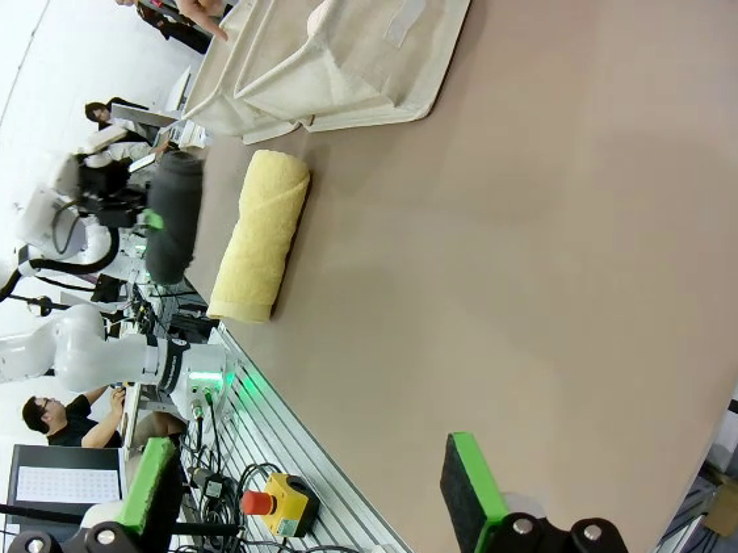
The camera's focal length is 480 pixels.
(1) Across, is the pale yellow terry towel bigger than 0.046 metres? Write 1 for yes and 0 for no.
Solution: 1
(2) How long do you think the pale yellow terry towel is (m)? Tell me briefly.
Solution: About 0.21 metres.
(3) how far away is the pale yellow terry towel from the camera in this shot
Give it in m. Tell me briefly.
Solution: Close to 0.55 metres.
